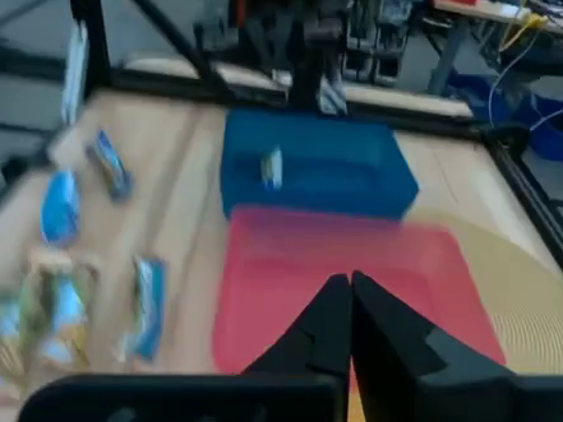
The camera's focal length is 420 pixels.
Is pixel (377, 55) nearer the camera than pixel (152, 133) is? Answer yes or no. no
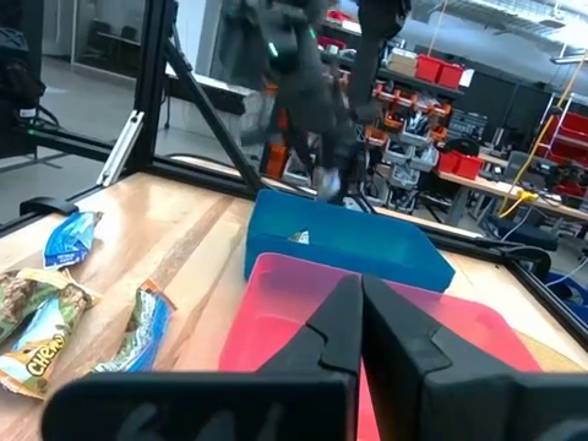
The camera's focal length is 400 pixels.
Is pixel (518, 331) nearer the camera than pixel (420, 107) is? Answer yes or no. yes
